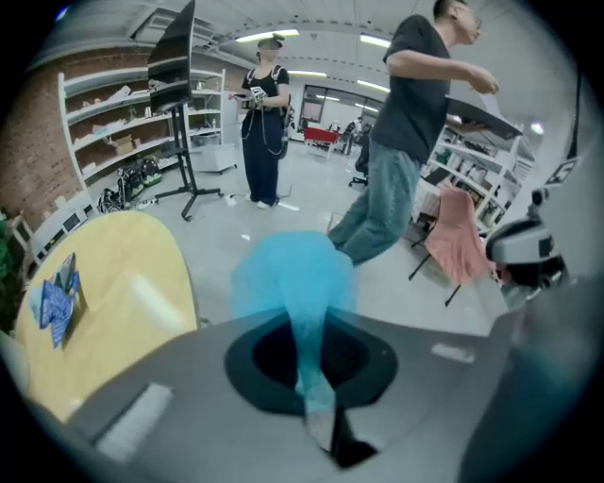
> How far is pixel (x=416, y=279) from where the picture was taken?
[A] 2.06 m
[B] 1.14 m
[B]
> How far is pixel (x=250, y=165) from where the picture was taken?
[A] 1.24 m
[B] 0.85 m
[A]
> How far is pixel (x=384, y=162) from where the picture was taken?
[A] 3.79 m
[B] 1.95 m
[C] 1.00 m
[D] 0.52 m
[D]
> How far is pixel (x=426, y=217) from where the picture was taken?
[A] 2.88 m
[B] 0.65 m
[C] 1.37 m
[D] 6.06 m
[C]
> How far is pixel (x=409, y=270) from where the picture was taken?
[A] 0.56 m
[B] 1.22 m
[C] 0.26 m
[B]
